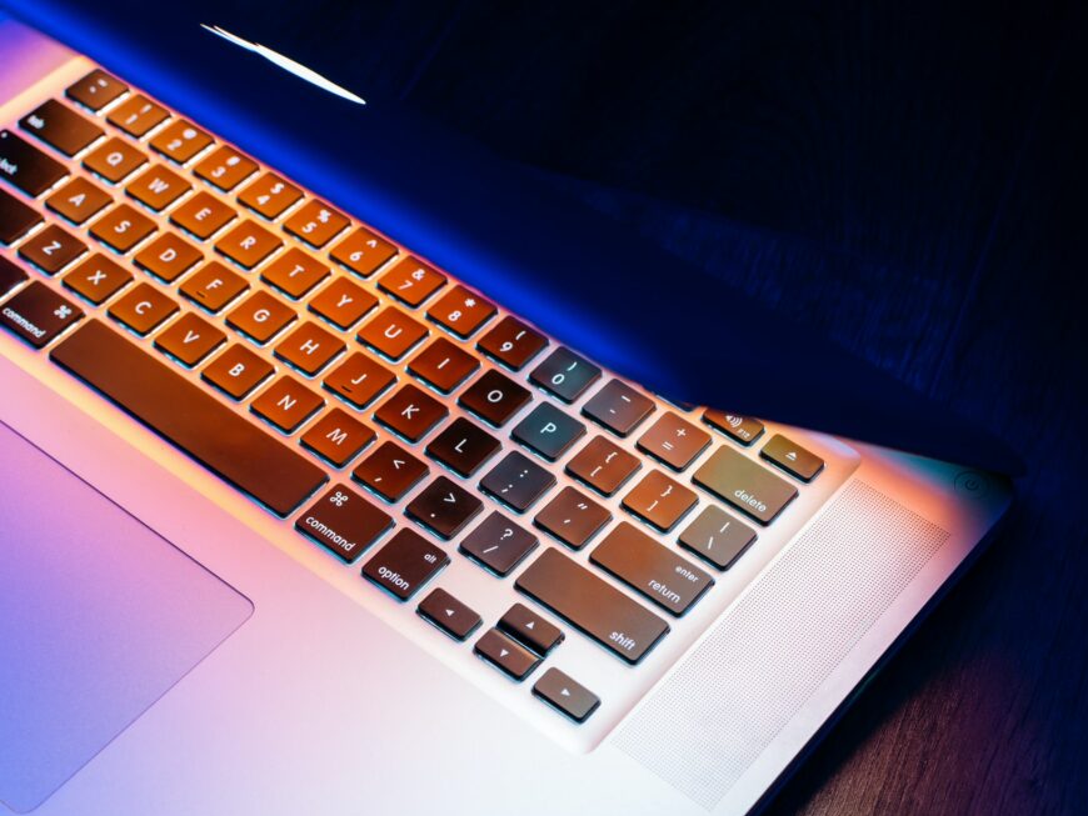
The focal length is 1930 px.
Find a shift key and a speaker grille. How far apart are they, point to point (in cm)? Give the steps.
Shift key: pixel (592, 605), depth ≈ 56.7 cm
Speaker grille: pixel (780, 644), depth ≈ 55.9 cm
Difference in the image plane ≈ 5.6 cm
Depth difference = 56.7 − 55.9 = 0.8 cm
Straight-line distance = √(difference in the image plane² + depth difference²) = √(5.6² + 0.8²) = 5.7 cm
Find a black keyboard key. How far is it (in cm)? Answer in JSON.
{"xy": [189, 419], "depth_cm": 61.5}
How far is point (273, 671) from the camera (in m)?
0.561
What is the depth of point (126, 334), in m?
0.636
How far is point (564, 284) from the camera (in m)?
0.584
